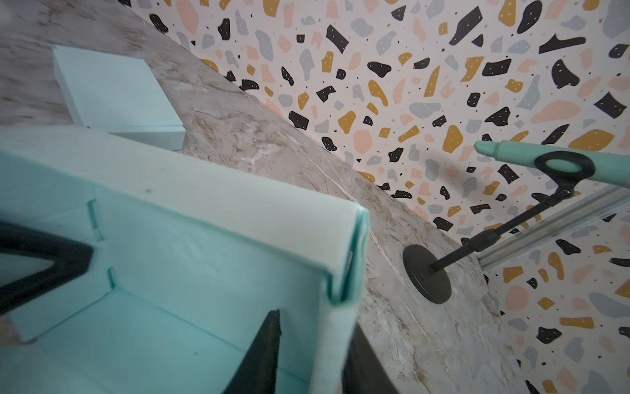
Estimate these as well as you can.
In three-dimensional space, how far apart are the point at x=567, y=237 and the point at x=395, y=323 (millimetres)? Answer: Around 538 millimetres.
Where along the depth axis is the point at x=286, y=32, counting from the camera (millimetres)? Answer: Around 490 millimetres.
So how far away from us is the point at x=256, y=134 in this picture (millimetres)? Answer: Around 463 millimetres.
Which is nearest the camera out of the point at x=567, y=237 and the point at x=395, y=323? Answer: The point at x=395, y=323.
I'm wondering how far the point at x=358, y=345 is from the point at x=286, y=32. Give it in millimetres. Answer: Around 569 millimetres.
